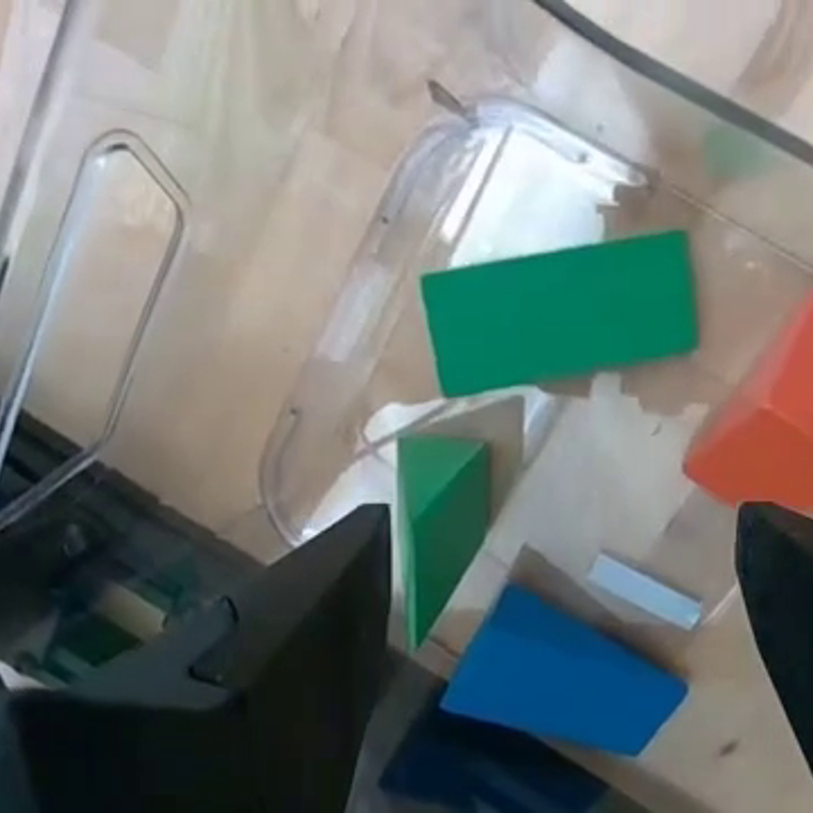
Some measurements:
If the frame were rotated by two half-turns, where would the blue block at pixel [556, 674] sit relative to the orange-red block at pixel [805, 407], right or left?
left
When shrinking the frame from the right edge only, which survives the crop longest, the orange-red block at pixel [805, 407] or the blue block at pixel [556, 674]?
the blue block
